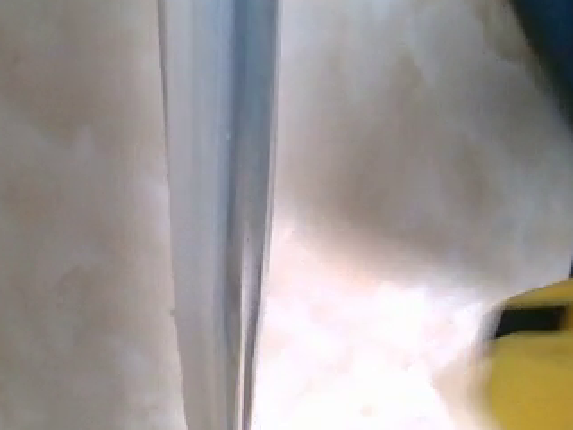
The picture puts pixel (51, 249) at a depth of 13.7 cm.
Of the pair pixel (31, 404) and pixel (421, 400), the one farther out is pixel (421, 400).
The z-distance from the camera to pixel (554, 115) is 25.2 cm.
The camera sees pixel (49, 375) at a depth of 13.9 cm.
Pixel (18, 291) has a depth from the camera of 13.3 cm.
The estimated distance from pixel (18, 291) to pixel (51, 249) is 1.0 cm.
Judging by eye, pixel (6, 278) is 13.2 cm from the camera.
